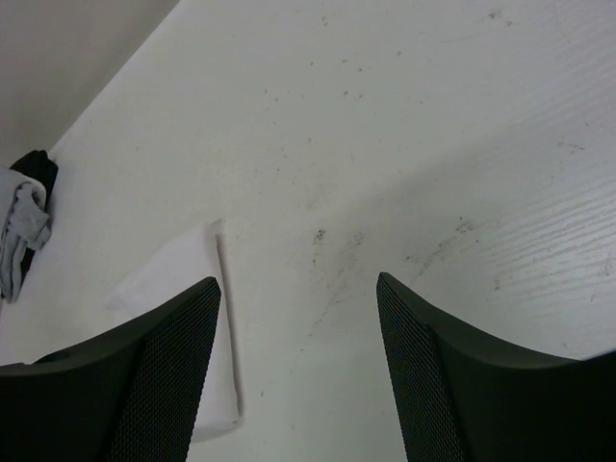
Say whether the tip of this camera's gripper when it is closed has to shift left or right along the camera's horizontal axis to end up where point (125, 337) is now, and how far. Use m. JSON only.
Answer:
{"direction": "left", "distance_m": 0.039}

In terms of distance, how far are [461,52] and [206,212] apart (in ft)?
0.80

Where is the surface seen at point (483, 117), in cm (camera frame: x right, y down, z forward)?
(9.7, -6.5, 21.0)

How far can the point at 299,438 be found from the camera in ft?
0.77

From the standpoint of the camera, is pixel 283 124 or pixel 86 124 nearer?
pixel 283 124

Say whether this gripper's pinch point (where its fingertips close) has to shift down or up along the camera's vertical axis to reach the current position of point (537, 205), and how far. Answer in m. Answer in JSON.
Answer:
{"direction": "up", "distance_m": 0.033}

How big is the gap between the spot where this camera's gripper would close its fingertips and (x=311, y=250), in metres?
0.12

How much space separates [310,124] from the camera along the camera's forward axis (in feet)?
0.97

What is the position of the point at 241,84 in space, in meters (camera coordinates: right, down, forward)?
(-0.068, -0.148, 0.371)

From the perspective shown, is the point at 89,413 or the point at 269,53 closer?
the point at 89,413

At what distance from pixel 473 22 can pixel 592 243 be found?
0.491 feet

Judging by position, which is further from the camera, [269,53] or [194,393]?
[269,53]

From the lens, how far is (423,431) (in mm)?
92

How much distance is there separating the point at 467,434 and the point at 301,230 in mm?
215

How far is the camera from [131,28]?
22.75 inches

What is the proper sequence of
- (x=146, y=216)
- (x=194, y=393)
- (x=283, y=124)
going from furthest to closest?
(x=146, y=216) → (x=283, y=124) → (x=194, y=393)

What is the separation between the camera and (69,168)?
0.64 m

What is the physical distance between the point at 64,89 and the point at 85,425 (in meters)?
0.78

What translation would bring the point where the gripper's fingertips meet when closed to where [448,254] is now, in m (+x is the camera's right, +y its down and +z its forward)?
(0.080, -0.008, 0.055)

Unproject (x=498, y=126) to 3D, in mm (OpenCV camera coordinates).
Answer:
(102, -59, 204)

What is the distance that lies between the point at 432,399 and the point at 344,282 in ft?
0.52

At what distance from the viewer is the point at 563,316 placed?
0.17 meters

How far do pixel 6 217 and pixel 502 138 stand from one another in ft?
2.38

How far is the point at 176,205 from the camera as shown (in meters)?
0.39

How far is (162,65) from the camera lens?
1.656 feet

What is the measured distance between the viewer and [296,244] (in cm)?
27.4

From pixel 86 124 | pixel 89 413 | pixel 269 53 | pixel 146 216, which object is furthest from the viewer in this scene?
pixel 86 124
